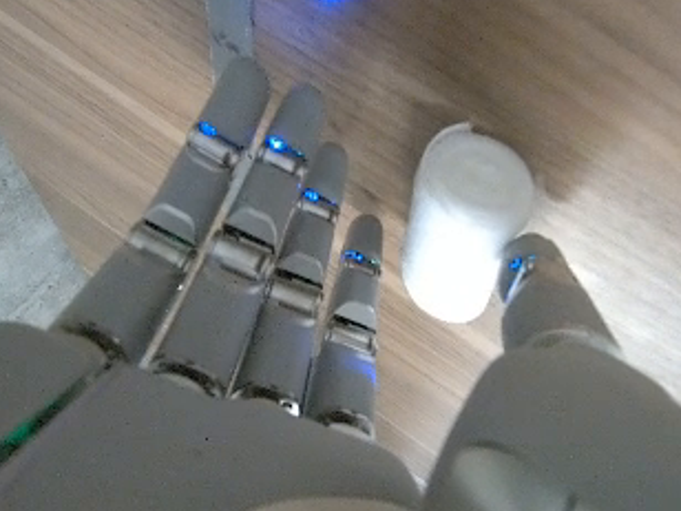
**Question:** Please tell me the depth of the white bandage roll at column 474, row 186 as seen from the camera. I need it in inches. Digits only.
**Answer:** 5.2

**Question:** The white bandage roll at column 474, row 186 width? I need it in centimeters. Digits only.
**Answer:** 2.7

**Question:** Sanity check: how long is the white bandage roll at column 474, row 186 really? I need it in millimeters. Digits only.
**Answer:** 54

